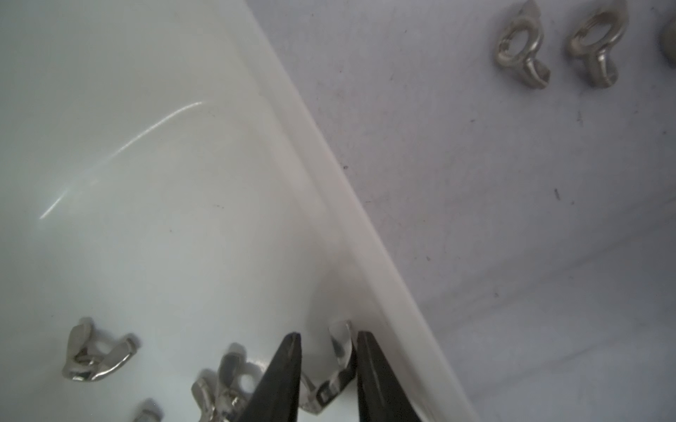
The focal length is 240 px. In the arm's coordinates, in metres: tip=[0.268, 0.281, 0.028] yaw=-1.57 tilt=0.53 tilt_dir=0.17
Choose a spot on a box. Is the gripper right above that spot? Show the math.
Box: pixel (146, 237)
Spot straight below the gripper: (335, 331)
Gap right in the image ≈ -0.092 m
Gap up in the image ≈ 0.039 m
Image right, in the arm's axes = (cos(yaw), sin(yaw)) = (cos(-1.57), sin(-1.57)) = (0.001, -1.000)
Image up, in the arm's axes = (-sin(yaw), cos(yaw)) = (1.000, 0.001)
Move = gap right · image right + gap up · image up = -0.092 · (0.001, -1.000) + 0.039 · (1.000, 0.001) = (0.039, 0.092) m
New position = tip + move = (0.268, 0.281) + (0.039, 0.092) = (0.307, 0.373) m
Distance to move = √(0.039² + 0.092²) = 0.100 m
Lined up (within 0.02 m)? 0.100 ≥ 0.02, so no
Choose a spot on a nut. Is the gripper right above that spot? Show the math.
Nut: pixel (329, 391)
Spot straight below the gripper: (335, 331)
Gap right in the image ≈ -0.002 m
Gap up in the image ≈ -0.020 m
Image right, in the arm's axes = (cos(yaw), sin(yaw)) = (cos(-1.57), sin(-1.57)) = (0.001, -1.000)
Image up, in the arm's axes = (-sin(yaw), cos(yaw)) = (1.000, 0.001)
Move = gap right · image right + gap up · image up = -0.002 · (0.001, -1.000) + (-0.020) · (1.000, 0.001) = (-0.020, 0.002) m
New position = tip + move = (0.268, 0.281) + (-0.020, 0.002) = (0.248, 0.283) m
Distance to move = √((-0.020)² + 0.002²) = 0.02010 m
Lined up (within 0.02 m)? 0.02010 ≥ 0.02, so no
